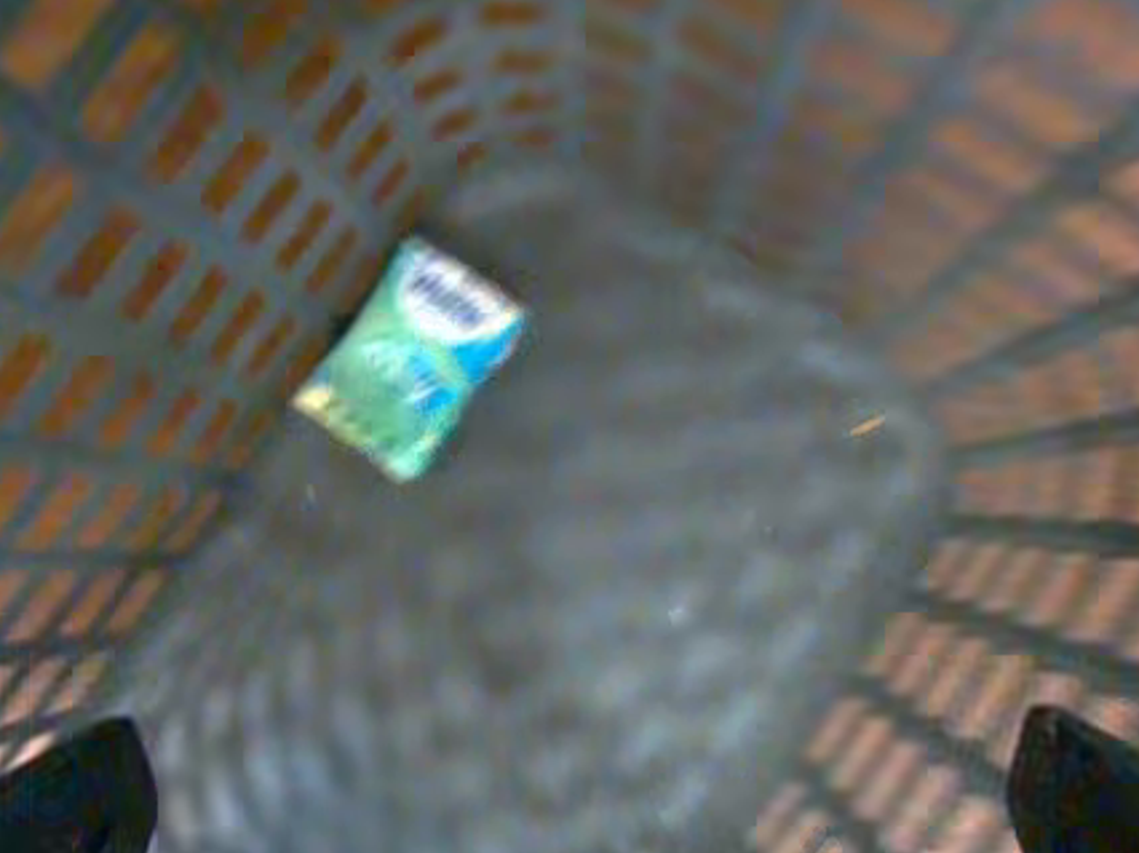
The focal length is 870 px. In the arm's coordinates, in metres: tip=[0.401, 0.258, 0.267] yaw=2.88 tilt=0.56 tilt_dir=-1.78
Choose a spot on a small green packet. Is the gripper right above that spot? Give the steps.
Small green packet: at (413, 351)
Going straight down, the gripper lands at: (606, 606)
Offset right in the picture: about -0.069 m
Offset up in the picture: about 0.090 m
Picture right, in the arm's axes = (cos(yaw), sin(yaw)) = (cos(2.88), sin(2.88)) = (-0.966, 0.259)
Picture up, in the arm's axes = (-sin(yaw), cos(yaw)) = (-0.259, -0.966)
Move = offset right * picture right + offset up * picture up = -0.069 * (-0.966, 0.259) + 0.090 * (-0.259, -0.966) = (0.043, -0.105) m
Target = tip + move = (0.401, 0.258) + (0.043, -0.105) = (0.444, 0.153) m
Distance to move = sqrt(0.043^2 + (-0.105)^2) = 0.113 m
Lined up (within 0.02 m)? 0.113 >= 0.02, so no
